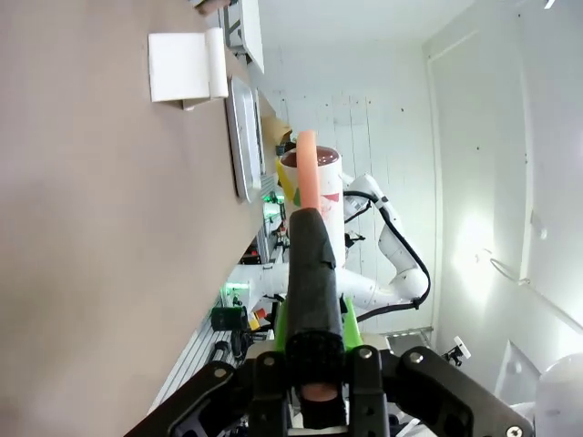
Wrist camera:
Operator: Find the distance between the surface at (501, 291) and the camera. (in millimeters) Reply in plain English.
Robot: From where the picture was taken, the surface at (501, 291) is about 2594 mm away.
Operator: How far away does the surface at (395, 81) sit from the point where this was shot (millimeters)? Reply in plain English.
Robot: In this image, the depth of the surface at (395, 81) is roughly 4088 mm.
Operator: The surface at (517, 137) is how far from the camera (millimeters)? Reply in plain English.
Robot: The surface at (517, 137) has a depth from the camera of 2157 mm.
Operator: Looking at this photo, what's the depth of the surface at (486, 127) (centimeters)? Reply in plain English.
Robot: The surface at (486, 127) lies at roughly 268.8 cm from the camera.
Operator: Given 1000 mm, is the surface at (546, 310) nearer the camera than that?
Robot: No
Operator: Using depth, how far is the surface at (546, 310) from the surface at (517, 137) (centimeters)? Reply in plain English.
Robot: The estimated distance from the surface at (517, 137) to the surface at (546, 310) is 137.1 cm.
